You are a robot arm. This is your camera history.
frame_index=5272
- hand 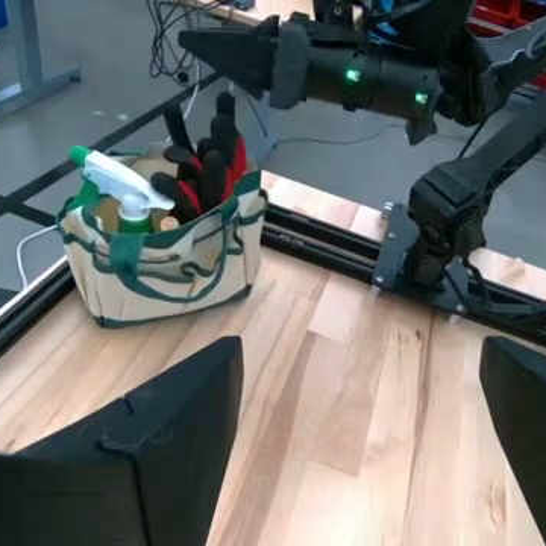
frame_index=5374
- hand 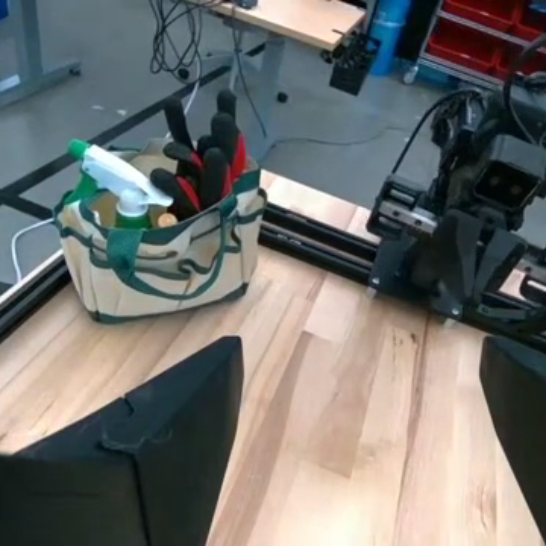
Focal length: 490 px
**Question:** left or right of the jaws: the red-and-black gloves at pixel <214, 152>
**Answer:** left

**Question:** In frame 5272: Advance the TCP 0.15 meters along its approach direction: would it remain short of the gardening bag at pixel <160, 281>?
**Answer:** yes

